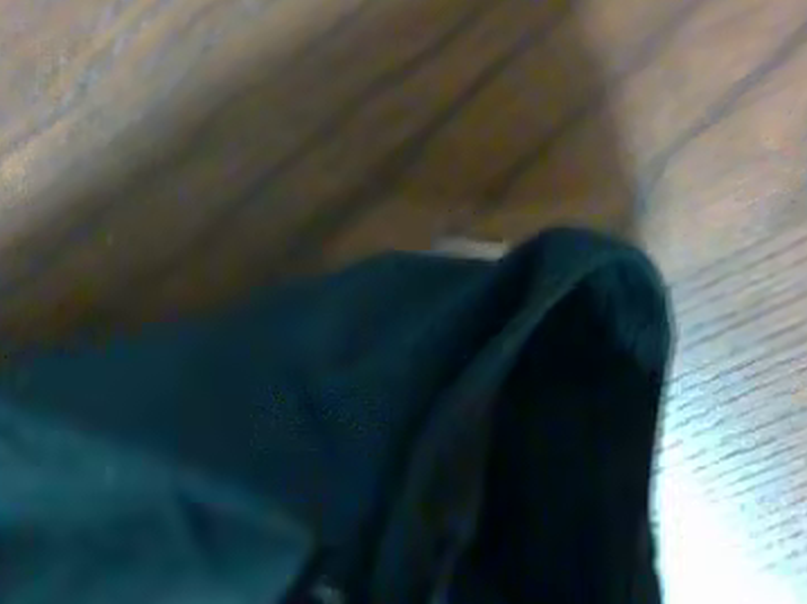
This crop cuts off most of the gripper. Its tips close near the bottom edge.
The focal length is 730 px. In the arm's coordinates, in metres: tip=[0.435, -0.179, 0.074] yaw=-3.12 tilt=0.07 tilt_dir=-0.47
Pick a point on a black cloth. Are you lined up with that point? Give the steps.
Black cloth: at (291, 501)
Spot straight below the gripper: (410, 358)
Gap right in the picture ≈ -0.029 m
Gap up in the picture ≈ -0.040 m
Picture right, in the arm's axes = (cos(yaw), sin(yaw)) = (cos(-3.12), sin(-3.12)) = (-1.000, -0.022)
Picture up, in the arm's axes = (-sin(yaw), cos(yaw)) = (0.022, -1.000)
Move = gap right × picture right + gap up × picture up = -0.029 × (-1.000, -0.022) + (-0.040) × (0.022, -1.000) = (0.028, 0.041) m
Target = tip + move = (0.435, -0.179) + (0.028, 0.041) = (0.463, -0.138) m
Length of the move = √(0.028² + 0.041²) = 0.050 m
Lined up (within 0.02 m)? 0.050 ≥ 0.02, so no
